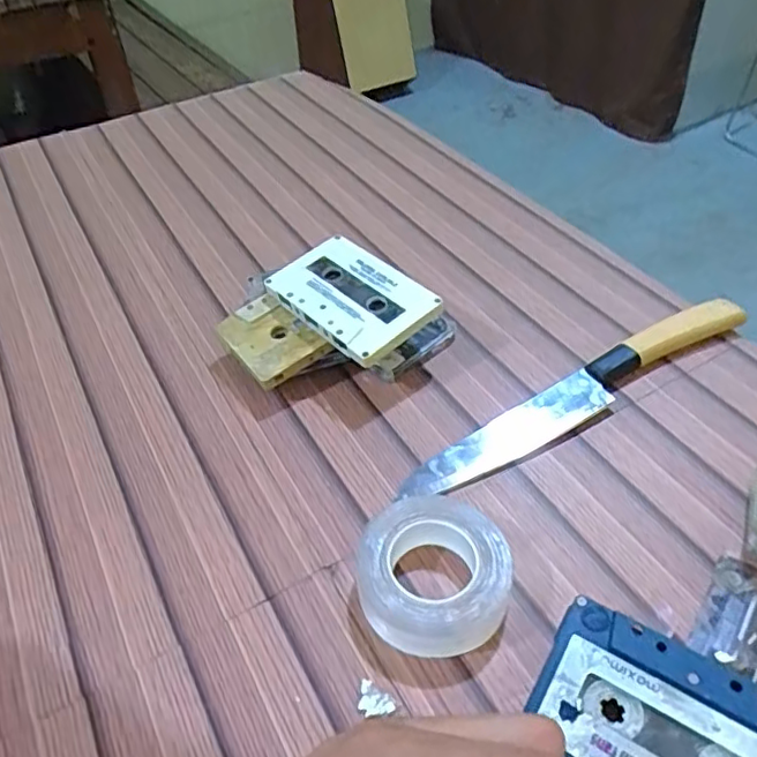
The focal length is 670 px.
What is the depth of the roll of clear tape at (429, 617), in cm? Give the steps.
Edge pixels: (433, 495), (433, 659)
True size across the view ≈ 7.5 cm
Size in the image = 659 - 495 = 164 px
Distance = focal length × true size / size in the image = 670 × 7.5 / 164 = 30.6 cm
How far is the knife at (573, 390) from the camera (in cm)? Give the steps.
Edge pixels: (406, 497), (731, 302)
True size across the view ≈ 22.0 cm
Size in the image = √((731 - 406)² + (497 - 302)²) = 379 px
Distance = focal length × true size / size in the image = 670 × 22.0 / 379 = 38.9 cm
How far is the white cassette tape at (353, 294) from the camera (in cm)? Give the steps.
Edge pixels: (301, 255), (407, 340)
True size across the view ≈ 8.4 cm
Size in the image = √((407 - 301)² + (340 - 255)²) = 136 px
Distance = focal length × true size / size in the image = 670 × 8.4 / 136 = 41.4 cm
